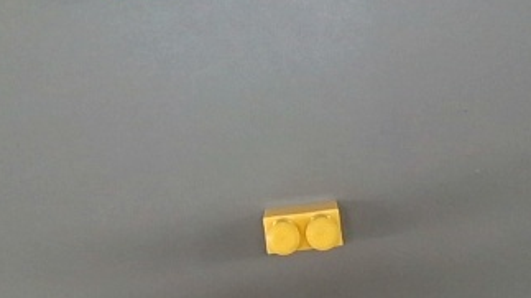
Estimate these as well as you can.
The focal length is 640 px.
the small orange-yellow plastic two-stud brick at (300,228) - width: 1.4 inches.
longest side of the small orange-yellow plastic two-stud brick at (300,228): 2.4 inches.
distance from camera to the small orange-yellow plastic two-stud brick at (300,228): 20.4 inches.
